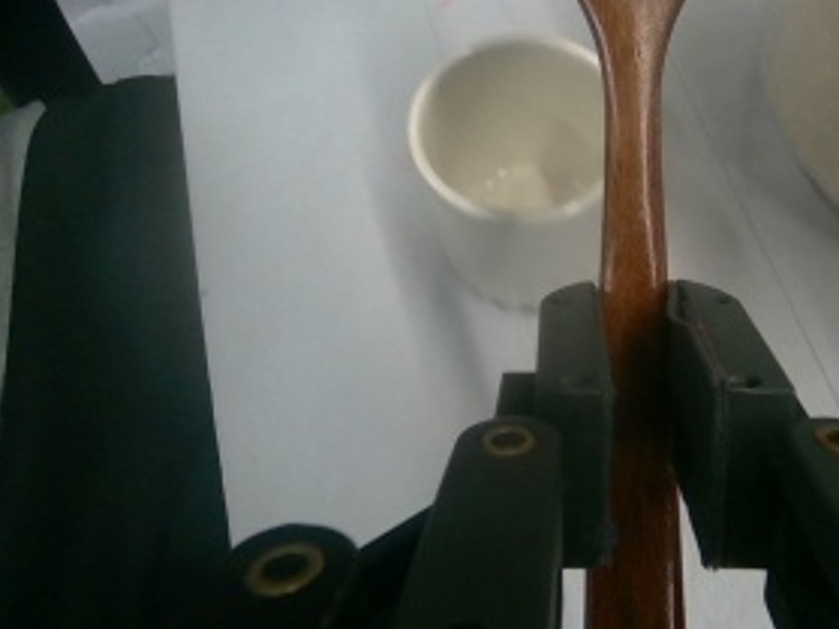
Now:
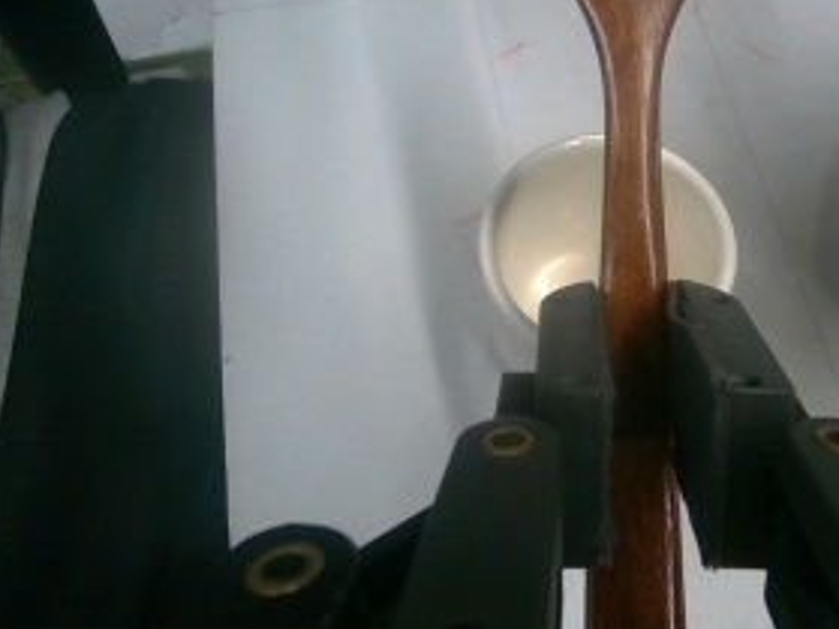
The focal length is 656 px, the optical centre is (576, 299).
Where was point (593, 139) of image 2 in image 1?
[502, 42]
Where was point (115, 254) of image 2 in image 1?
[100, 236]
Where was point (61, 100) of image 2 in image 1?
[37, 107]
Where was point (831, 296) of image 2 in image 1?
[758, 188]
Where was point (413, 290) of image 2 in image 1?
[369, 221]
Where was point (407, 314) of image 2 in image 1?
[365, 242]
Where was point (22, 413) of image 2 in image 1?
[26, 383]
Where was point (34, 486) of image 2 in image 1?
[44, 448]
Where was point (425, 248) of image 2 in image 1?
[378, 183]
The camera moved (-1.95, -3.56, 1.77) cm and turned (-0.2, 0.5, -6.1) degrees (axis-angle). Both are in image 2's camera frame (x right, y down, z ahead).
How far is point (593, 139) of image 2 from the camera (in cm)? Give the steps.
Same point in image 1: (502, 42)
Lens distortion: small
Without the rotation = (502, 42) rotated by (0.2, -0.5, 6.1) degrees = (524, 32)
Parallax in y = 32 - 139 = -107 px
Pixels from centre = 32 - 299 = -267 px
Depth = (focal length * move down - pixels from centre * move ahead) / parallax = (656 * (-3.56) - (-267) * 1.77) / (-107) = (-2335.36 - (-472.59)) / (-107) = -1862.77 / (-107) = 17.4 cm
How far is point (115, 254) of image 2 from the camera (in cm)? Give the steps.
Same point in image 1: (100, 236)
Lens distortion: small
Without the rotation = (100, 236) rotated by (0.2, -0.5, 6.1) degrees = (101, 182)
Parallax in y = 182 - 254 = -72 px
Pixels from centre = 182 - 299 = -117 px
Depth = (focal length * move down - pixels from centre * move ahead) / parallax = (656 * (-3.56) - (-117) * 1.77) / (-72) = (-2335.36 - (-207.09)) / (-72) = -2128.27 / (-72) = 29.6 cm
